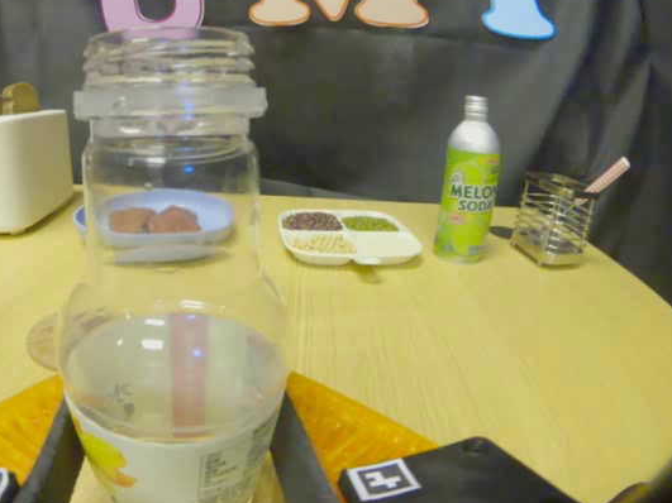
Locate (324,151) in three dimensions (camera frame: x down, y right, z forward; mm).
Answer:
(-219, -16, 783)

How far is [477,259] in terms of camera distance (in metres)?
0.478

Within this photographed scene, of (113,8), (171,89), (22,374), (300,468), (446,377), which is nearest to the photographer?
(171,89)

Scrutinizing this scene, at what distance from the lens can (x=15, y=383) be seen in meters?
0.197

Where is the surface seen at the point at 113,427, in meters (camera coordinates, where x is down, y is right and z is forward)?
(0.052, -0.049, 0.083)

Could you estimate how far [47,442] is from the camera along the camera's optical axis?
0.261 feet

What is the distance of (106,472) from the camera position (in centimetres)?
9.3

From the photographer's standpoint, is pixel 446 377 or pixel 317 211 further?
pixel 317 211

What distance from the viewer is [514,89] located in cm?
70.5

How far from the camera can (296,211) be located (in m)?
0.557

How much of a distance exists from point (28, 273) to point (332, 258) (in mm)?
312

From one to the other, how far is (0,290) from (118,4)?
78.0 cm

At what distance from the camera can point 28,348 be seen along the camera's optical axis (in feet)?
0.758

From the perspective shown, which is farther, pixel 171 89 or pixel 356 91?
pixel 356 91

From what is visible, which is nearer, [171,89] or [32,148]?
[171,89]

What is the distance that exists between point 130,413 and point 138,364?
1.6 cm

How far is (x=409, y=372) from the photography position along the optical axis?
0.287 m

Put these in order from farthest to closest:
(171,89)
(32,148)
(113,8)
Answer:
(113,8) > (32,148) > (171,89)

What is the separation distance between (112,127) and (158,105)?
1.1 cm

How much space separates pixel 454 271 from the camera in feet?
1.470

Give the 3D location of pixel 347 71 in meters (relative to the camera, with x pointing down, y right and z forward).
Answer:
(-0.377, 0.044, 0.714)

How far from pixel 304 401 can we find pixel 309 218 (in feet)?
1.404

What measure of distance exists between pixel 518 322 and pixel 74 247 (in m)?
0.476
